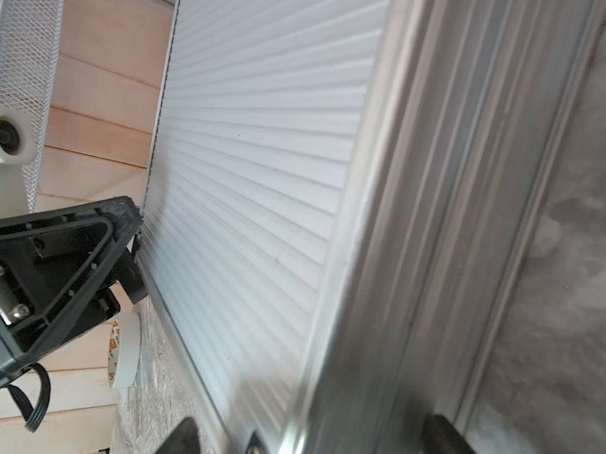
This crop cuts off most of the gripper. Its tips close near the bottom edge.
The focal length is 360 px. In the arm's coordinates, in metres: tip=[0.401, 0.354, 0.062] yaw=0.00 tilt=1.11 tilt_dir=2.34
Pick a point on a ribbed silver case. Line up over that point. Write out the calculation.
Ribbed silver case: pixel (380, 55)
Spot straight below the gripper: (317, 438)
Error right in the image ≈ 0.047 m
Error up in the image ≈ 0.070 m
Image right, in the arm's axes = (cos(yaw), sin(yaw)) = (cos(0.00), sin(0.00)) = (1.000, 0.000)
Image up, in the arm's axes = (-sin(yaw), cos(yaw)) = (0.000, 1.000)
Move = error right * image right + error up * image up = 0.047 * (1.000, 0.000) + 0.070 * (0.000, 1.000) = (0.047, 0.070) m
New position = tip + move = (0.401, 0.354) + (0.047, 0.070) = (0.448, 0.424) m
Length of the move = sqrt(0.047^2 + 0.070^2) = 0.084 m
Lined up before the move (within 0.02 m)? 0.084 >= 0.02, so no
